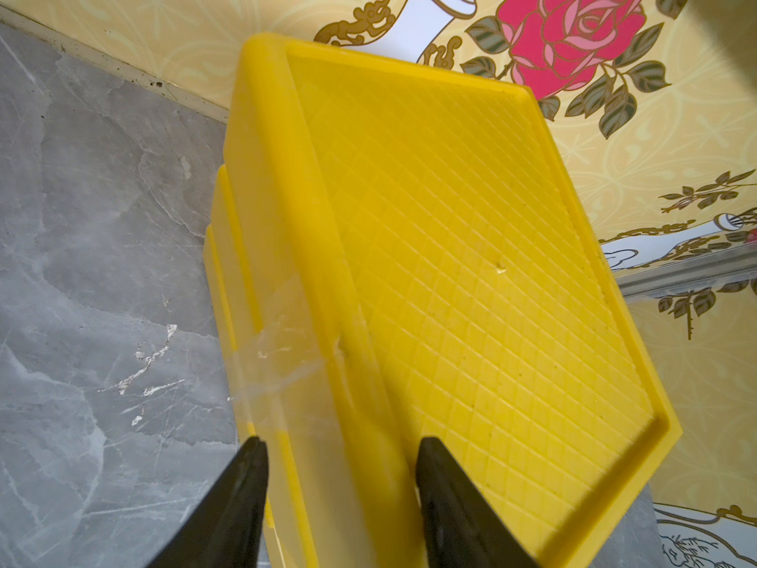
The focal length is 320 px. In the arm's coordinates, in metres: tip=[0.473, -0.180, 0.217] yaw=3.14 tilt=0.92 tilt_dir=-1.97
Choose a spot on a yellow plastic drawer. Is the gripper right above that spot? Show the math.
Yellow plastic drawer: pixel (418, 298)
Where the gripper would land: (337, 454)
Gap right in the image: about 0.031 m
Gap up in the image: about 0.048 m
Image right, in the arm's axes = (cos(yaw), sin(yaw)) = (cos(3.14), sin(3.14)) = (-1.000, 0.002)
Image up, in the arm's axes = (-sin(yaw), cos(yaw)) = (-0.002, -1.000)
Move = gap right * image right + gap up * image up = 0.031 * (-1.000, 0.002) + 0.048 * (-0.002, -1.000) = (-0.031, -0.048) m
New position = tip + move = (0.473, -0.180) + (-0.031, -0.048) = (0.442, -0.228) m
Length of the move = sqrt((-0.031)^2 + (-0.048)^2) = 0.057 m
Lined up (within 0.02 m)? 0.057 >= 0.02, so no
